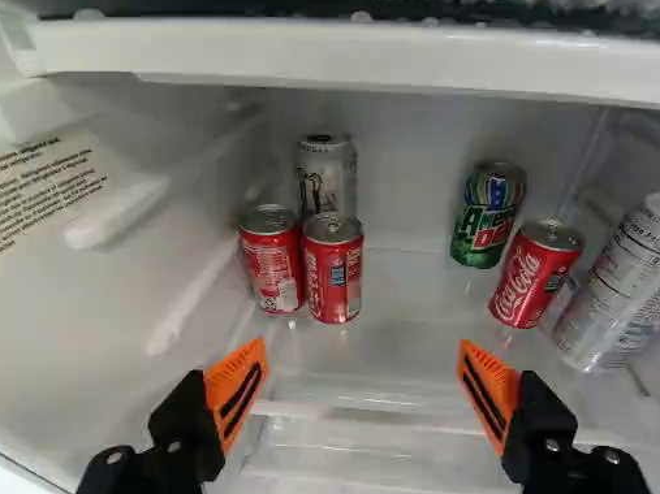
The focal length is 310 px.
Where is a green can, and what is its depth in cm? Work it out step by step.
Pixel: (488, 216)
Edge pixels: (476, 267), (500, 161)
Apparent span = √((500 - 476)² + (267 - 161)²) = 109 px
Real span ≈ 12.5 cm
Distance = focal length · real span / apparent span = 310 · 12.5 / 109 = 35.6 cm
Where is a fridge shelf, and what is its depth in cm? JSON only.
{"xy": [415, 334], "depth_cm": 40.3}
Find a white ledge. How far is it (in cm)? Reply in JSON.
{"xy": [363, 59], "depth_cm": 10.4}
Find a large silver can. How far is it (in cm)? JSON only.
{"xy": [643, 281], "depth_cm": 22.0}
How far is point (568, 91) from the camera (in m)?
0.105
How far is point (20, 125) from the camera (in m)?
0.116
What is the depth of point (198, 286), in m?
0.247
